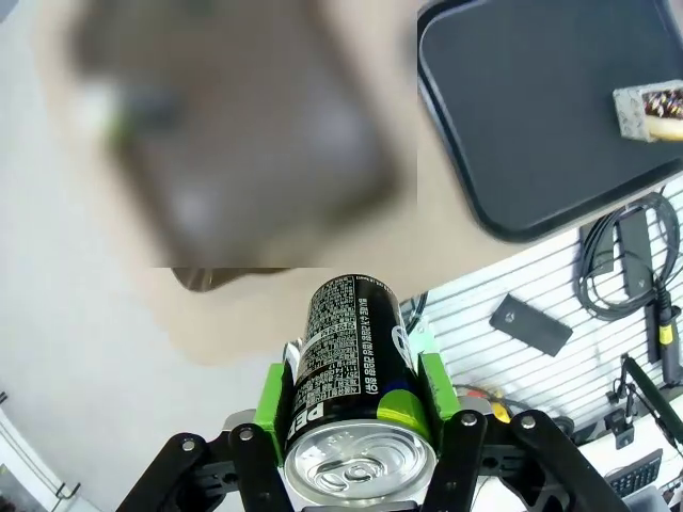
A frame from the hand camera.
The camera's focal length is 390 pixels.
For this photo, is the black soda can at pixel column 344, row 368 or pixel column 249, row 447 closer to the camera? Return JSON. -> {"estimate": "pixel column 249, row 447"}
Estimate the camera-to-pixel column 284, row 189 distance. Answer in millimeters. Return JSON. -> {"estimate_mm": 402}
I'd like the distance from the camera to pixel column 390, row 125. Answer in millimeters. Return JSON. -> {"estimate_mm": 367}
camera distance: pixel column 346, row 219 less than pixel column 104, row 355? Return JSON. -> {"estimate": true}
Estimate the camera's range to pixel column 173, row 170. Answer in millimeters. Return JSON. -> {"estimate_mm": 407}
